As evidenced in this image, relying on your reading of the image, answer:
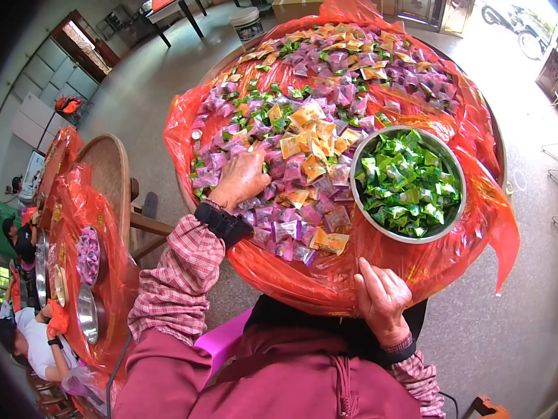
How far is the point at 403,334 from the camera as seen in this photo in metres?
0.256

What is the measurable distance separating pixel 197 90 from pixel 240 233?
43.5 cm

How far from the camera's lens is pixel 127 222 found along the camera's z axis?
515mm

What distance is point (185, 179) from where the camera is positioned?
449mm

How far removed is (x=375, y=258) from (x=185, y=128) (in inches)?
20.42

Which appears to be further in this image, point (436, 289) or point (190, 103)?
point (190, 103)

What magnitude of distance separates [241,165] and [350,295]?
26.9 cm

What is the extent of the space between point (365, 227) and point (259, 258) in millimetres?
190

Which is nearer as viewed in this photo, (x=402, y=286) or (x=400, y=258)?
(x=402, y=286)

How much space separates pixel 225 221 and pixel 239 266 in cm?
9.7

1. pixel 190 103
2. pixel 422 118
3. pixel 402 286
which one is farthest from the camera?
pixel 190 103

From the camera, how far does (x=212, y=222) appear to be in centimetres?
28.4

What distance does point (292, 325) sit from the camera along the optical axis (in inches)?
15.42

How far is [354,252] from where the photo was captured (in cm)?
34.8

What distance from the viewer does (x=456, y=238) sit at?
28.1 centimetres

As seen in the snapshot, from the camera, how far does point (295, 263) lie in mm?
358

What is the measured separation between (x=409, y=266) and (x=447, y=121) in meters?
0.354

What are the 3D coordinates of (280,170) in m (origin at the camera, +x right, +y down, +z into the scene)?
(0.003, -0.075, 0.409)

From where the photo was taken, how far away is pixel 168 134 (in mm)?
444

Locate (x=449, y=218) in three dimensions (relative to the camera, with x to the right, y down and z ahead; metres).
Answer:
(0.286, 0.014, 0.278)

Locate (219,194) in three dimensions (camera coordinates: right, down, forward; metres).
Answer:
(-0.086, -0.022, 0.300)

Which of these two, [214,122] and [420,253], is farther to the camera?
[214,122]

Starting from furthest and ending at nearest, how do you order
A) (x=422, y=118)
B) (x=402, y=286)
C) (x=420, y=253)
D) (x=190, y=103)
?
(x=190, y=103)
(x=422, y=118)
(x=420, y=253)
(x=402, y=286)
